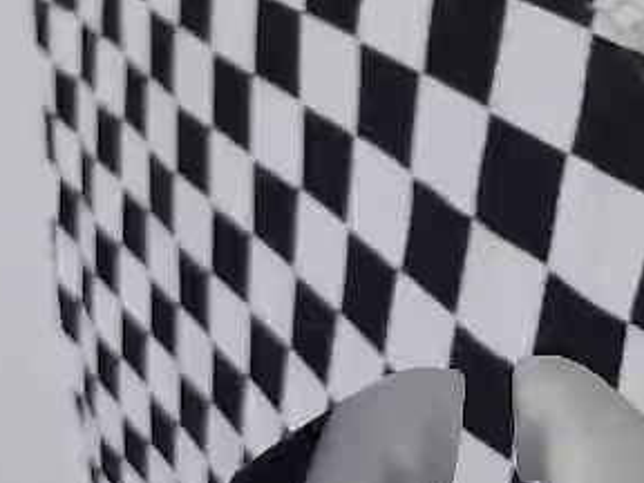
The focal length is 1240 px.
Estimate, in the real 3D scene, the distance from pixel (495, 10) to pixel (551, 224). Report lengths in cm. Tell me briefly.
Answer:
Approximately 3.7 cm.
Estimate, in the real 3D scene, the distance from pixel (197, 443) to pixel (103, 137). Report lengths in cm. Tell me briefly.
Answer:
Approximately 9.8 cm.
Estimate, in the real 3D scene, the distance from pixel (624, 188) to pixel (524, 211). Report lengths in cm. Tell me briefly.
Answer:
Approximately 2.5 cm.
